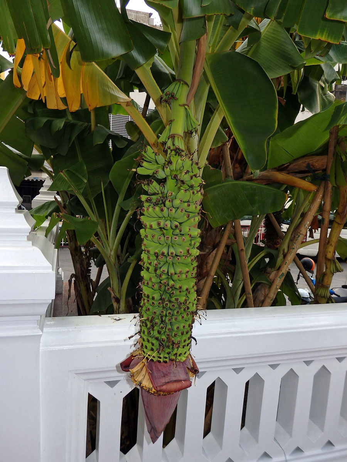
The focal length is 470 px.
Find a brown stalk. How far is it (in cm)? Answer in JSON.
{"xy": [238, 233], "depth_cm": 253.6}
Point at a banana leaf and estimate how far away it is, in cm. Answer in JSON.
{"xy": [245, 101], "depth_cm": 182.1}
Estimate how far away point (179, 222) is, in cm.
139.3
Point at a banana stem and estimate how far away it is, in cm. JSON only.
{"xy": [326, 205], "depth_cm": 249.2}
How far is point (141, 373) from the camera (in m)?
1.486
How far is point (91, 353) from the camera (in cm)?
182.3
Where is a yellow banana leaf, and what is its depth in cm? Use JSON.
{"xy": [67, 78], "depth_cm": 210.4}
